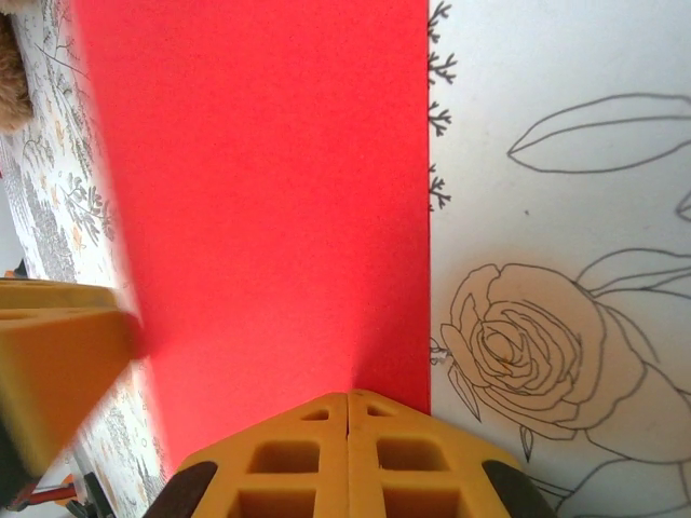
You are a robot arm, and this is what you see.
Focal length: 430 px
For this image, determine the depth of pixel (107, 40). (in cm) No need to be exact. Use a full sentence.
The z-distance from the camera to pixel (107, 40) is 14 cm.

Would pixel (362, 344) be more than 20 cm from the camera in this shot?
nope

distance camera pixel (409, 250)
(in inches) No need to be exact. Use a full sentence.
Looking through the camera, pixel (409, 250) is about 3 in away.

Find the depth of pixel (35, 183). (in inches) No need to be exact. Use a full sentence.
The distance from the camera to pixel (35, 183) is 13 in.

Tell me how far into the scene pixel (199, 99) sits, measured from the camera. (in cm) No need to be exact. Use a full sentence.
Relative to the camera, pixel (199, 99) sits at a depth of 11 cm.

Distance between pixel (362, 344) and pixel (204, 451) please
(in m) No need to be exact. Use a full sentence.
The Euclidean distance from pixel (362, 344) to pixel (204, 451) measures 0.03 m.

